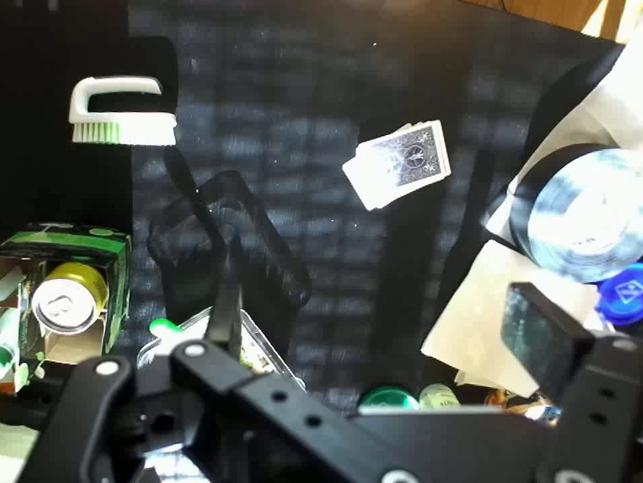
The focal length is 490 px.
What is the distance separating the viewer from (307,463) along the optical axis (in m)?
0.077

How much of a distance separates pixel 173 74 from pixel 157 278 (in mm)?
238

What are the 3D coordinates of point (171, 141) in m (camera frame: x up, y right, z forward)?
(0.105, -0.158, 0.508)

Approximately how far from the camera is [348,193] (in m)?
0.587

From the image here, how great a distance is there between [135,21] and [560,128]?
19.43 inches

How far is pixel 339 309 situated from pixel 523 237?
0.238 metres

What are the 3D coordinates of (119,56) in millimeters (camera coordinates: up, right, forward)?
(195, -213, 505)

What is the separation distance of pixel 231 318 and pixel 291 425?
0.052 meters

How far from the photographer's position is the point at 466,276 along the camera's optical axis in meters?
0.642

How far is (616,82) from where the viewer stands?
1.953 ft

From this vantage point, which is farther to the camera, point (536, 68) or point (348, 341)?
point (348, 341)

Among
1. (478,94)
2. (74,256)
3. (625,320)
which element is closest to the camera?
(74,256)

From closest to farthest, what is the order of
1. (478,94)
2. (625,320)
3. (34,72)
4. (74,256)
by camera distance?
(74,256) < (34,72) < (478,94) < (625,320)

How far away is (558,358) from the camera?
0.442 feet

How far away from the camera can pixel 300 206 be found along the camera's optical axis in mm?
584

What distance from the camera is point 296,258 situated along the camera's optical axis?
23.75 inches

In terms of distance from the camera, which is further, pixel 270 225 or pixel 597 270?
pixel 597 270

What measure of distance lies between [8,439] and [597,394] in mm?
674

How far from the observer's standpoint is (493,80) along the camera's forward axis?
0.571 m

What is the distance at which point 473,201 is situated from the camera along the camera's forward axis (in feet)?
2.017

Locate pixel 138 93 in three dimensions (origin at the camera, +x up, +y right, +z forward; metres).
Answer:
(0.157, -0.194, 0.509)

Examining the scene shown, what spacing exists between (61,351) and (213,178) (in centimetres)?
24.6

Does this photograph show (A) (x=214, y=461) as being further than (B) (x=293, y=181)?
No
